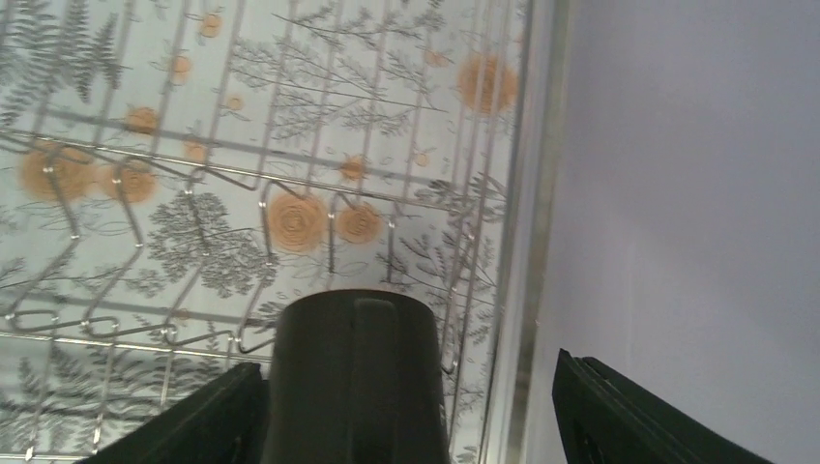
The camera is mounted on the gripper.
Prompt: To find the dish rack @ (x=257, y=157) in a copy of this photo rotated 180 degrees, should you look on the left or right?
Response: Right.

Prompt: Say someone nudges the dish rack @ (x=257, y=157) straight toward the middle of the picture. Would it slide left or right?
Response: Right.

